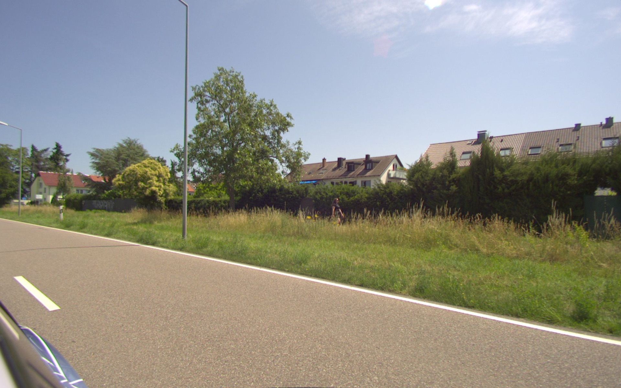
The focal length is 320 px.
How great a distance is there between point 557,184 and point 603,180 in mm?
1573

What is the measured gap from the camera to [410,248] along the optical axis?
8962 millimetres

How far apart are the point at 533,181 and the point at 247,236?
12.0 metres

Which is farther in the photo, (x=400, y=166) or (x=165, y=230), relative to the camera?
(x=400, y=166)

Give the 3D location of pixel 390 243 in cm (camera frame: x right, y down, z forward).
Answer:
(253, 147, 956)

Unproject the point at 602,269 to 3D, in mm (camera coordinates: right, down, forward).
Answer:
(5821, 1465, 6337)

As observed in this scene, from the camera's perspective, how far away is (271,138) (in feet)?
75.1

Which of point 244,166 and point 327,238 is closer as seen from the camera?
point 327,238

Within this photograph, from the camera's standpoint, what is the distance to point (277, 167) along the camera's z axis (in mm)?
23249

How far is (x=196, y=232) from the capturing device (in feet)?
47.2

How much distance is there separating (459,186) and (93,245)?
15.7 metres

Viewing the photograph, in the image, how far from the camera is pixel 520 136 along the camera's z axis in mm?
41409

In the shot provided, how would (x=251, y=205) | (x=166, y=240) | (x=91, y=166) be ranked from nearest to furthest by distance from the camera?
(x=166, y=240) → (x=251, y=205) → (x=91, y=166)

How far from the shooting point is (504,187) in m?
14.2

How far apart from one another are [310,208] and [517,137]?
34.1 m

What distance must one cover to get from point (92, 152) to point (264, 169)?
4251 cm

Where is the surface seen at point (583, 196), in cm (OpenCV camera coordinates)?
(1100, 13, 1278)

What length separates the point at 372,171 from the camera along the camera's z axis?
53024mm

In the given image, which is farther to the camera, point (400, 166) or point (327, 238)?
point (400, 166)

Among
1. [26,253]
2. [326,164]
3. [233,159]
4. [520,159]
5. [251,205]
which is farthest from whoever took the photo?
[326,164]

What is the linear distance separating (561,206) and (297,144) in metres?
16.3

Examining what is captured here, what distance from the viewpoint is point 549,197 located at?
13234 mm

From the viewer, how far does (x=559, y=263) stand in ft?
22.7
